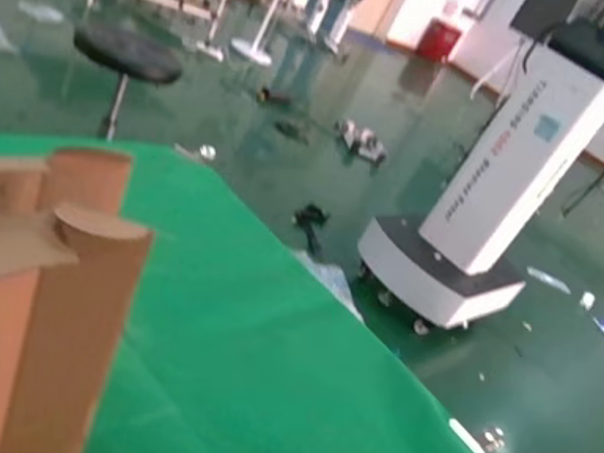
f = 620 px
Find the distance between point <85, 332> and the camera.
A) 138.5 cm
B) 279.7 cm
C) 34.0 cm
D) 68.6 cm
C)
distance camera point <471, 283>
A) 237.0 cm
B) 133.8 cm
A)
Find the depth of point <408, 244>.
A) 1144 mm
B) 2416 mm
B)
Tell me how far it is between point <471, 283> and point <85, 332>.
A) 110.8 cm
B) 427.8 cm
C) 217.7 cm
C)
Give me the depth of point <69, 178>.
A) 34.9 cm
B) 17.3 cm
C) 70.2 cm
A)
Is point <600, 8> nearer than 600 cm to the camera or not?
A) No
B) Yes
B)
